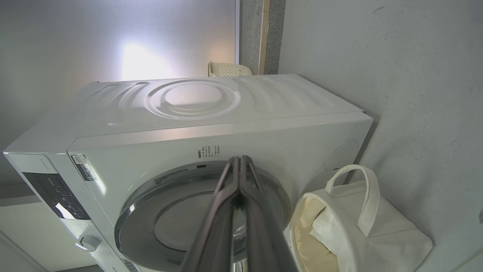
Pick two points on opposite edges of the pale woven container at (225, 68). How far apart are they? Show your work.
True size ≈ 24.4 cm
Opposite edges: (208, 68), (249, 68)
Size in pixels = 249 − 208 = 41 px
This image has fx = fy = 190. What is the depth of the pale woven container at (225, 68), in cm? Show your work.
Distance = focal length × true size / size in pixels = 190 × 24.4 / 41 = 113.1 cm
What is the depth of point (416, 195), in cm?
41.7
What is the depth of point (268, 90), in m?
0.635
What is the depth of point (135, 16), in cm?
107.8
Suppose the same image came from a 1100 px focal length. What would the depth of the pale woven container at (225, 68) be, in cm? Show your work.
Distance = focal length × true size / size in pixels = 1100 × 24.4 / 41 = 654.6 cm
